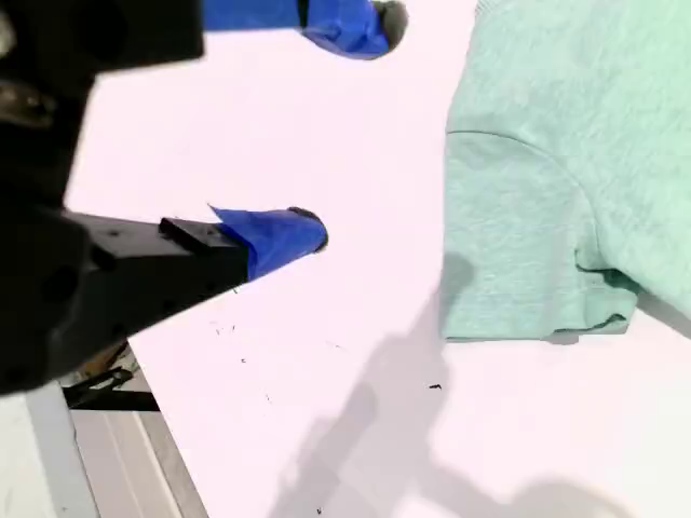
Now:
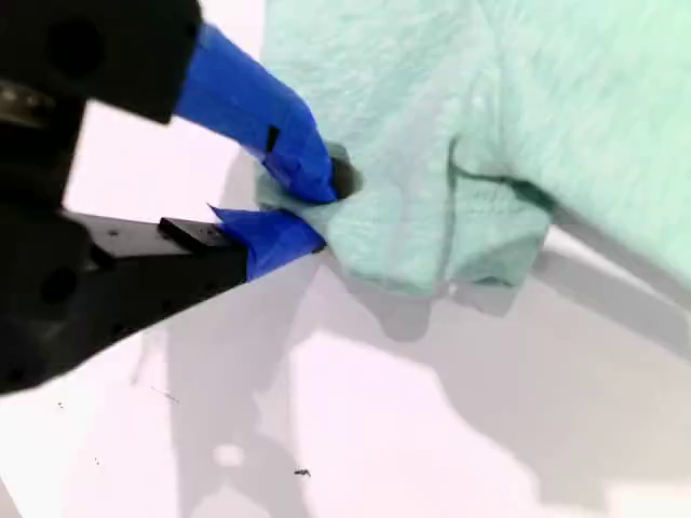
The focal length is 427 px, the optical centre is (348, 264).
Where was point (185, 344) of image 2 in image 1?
[335, 310]
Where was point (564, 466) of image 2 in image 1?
[576, 344]
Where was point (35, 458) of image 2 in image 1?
[186, 410]
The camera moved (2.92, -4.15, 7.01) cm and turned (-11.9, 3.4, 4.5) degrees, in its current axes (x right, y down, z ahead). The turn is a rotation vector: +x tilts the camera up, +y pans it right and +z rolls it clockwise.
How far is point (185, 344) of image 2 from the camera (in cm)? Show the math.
Same point in image 1: (335, 310)
Lens distortion: small
Without the rotation = (335, 310) rotated by (11.9, -3.4, -4.5) degrees = (310, 223)
Disparity in x = 310 - 185 = 125 px
Pixels from centre = 310 - 348 = -38 px
Depth = (focal length × move right - pixels from centre × move ahead) / disparity = (427 × 2.92 - (-38) × 7.01) / 125 = (1246.84 - (-266.38)) / 125 = 1513.22 / 125 = 12.1 cm
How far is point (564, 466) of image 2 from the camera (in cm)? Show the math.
Same point in image 1: (576, 344)
Lens distortion: small
Without the rotation = (576, 344) rotated by (11.9, -3.4, -4.5) degrees = (544, 237)
Disparity in y = 237 - 466 = -229 px
Pixels from centre = 237 - 264 = -27 px
Depth = (focal length × move down - pixels from centre × move ahead) / disparity = (427 × (-4.15) - (-27) × 7.01) / (-229) = (-1772.05 - (-189.27)) / (-229) = -1582.78 / (-229) = 6.9 cm
